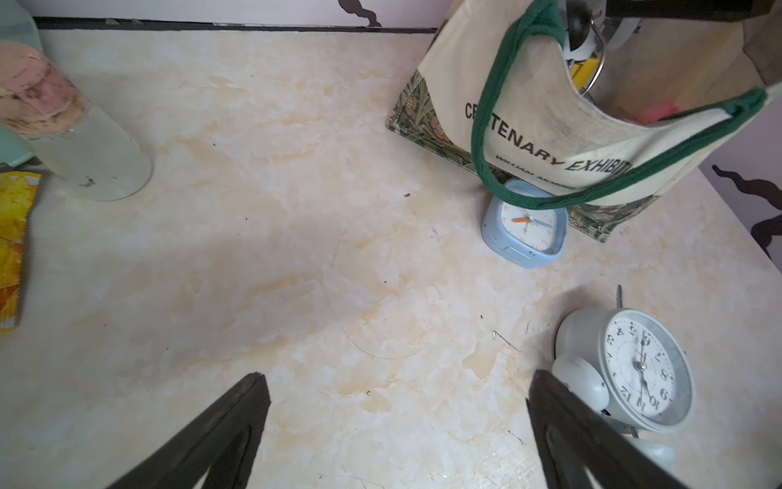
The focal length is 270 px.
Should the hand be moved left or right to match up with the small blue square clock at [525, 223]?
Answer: For the small blue square clock at [525, 223], it's right.
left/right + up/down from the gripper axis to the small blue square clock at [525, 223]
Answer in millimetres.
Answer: In the end effector's frame, pointing the fingers straight at the small blue square clock at [525, 223] calls for a shift of 158 millimetres right and 51 millimetres down.
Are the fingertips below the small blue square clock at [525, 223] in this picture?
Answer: Yes.
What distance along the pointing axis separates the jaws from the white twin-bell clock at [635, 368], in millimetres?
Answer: Approx. 123 millimetres.
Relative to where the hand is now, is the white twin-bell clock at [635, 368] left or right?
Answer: My answer: right.
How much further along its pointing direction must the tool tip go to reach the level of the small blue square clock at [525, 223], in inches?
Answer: Estimated 9.3 inches.
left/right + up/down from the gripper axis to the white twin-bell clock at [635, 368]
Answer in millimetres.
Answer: The in-plane displacement from the gripper axis to the white twin-bell clock at [635, 368] amounts to 239 millimetres right and 146 millimetres down.
